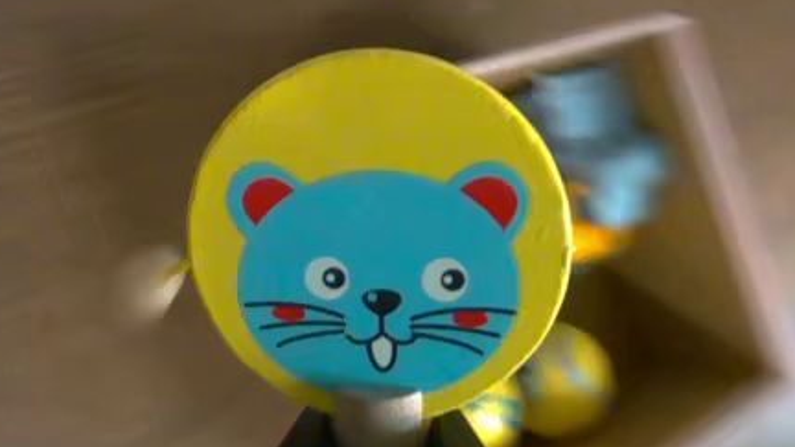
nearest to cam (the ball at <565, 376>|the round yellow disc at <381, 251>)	The round yellow disc.
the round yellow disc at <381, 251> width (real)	0.049 m.
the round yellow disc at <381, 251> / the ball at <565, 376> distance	0.238 m.
